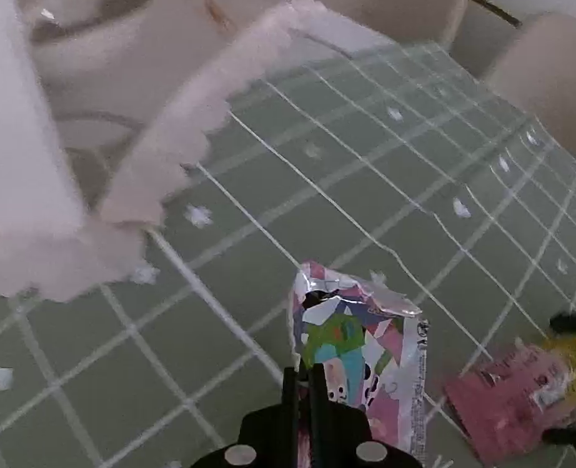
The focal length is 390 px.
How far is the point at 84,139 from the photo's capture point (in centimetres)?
22.2

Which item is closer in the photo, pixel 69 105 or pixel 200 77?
pixel 69 105

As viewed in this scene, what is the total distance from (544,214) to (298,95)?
9.24 inches

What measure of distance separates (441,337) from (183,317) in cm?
14.0

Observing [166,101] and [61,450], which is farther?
[166,101]

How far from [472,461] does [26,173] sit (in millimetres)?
283

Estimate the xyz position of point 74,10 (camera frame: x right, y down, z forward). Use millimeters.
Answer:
(-199, -218, 276)

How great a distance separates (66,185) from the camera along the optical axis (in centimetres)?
18.3

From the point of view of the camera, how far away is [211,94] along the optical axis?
0.909ft

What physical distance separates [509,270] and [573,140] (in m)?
0.673

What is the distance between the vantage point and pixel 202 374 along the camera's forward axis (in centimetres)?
16.6

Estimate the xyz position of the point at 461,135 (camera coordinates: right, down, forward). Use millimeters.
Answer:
(158, -95, 321)

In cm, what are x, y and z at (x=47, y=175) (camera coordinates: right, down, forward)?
(-12.9, -3.6, 17.7)

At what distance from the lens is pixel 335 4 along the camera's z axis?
0.844 metres

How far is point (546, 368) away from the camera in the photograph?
167 millimetres

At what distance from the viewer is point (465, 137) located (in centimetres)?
32.0

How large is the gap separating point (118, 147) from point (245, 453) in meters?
0.212

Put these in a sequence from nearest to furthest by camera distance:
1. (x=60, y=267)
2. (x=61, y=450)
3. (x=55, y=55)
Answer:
(x=61, y=450) < (x=60, y=267) < (x=55, y=55)

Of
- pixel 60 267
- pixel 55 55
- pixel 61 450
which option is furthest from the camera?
pixel 55 55

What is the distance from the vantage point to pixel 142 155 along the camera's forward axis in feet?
0.735

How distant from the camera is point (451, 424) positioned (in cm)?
16.8

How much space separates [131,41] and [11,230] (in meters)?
0.177

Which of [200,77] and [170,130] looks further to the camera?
[200,77]
